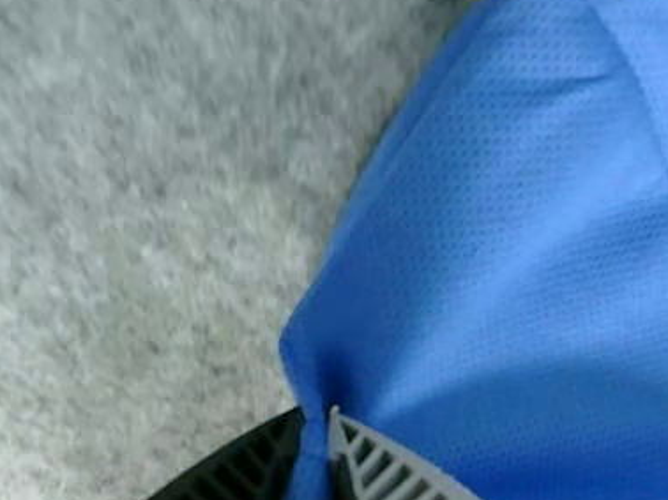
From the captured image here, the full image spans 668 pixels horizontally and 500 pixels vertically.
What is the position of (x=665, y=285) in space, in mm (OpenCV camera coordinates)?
(64, 7, 152)

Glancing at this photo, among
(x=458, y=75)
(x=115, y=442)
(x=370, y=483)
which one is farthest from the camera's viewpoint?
(x=115, y=442)

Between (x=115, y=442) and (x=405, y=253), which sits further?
(x=115, y=442)

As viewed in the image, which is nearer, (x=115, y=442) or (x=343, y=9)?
(x=343, y=9)

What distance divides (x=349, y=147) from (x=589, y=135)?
4.3 centimetres

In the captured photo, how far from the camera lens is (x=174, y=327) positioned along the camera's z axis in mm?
160

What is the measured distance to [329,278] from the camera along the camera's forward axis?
0.484ft

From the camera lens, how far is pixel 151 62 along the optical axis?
0.475 ft

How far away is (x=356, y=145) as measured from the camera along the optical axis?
0.147 m

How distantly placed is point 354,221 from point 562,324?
4.6cm

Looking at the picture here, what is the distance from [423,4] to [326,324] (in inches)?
2.30

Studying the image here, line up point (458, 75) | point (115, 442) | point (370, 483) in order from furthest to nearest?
point (115, 442) → point (458, 75) → point (370, 483)

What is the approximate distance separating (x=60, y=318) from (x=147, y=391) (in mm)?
23

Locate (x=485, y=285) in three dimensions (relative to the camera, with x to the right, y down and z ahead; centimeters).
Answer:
(2.8, 0.7, 14.9)

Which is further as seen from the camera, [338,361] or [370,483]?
[338,361]

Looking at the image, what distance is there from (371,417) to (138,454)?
5.3cm

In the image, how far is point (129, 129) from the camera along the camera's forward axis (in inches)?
5.85

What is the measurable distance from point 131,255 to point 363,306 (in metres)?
0.046

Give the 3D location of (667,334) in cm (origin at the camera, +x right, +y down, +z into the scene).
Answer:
(6.5, 1.7, 15.5)

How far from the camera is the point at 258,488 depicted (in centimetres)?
11.0

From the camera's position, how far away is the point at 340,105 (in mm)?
146

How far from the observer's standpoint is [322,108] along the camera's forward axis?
0.479 ft

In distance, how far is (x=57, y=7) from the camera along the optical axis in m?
0.143
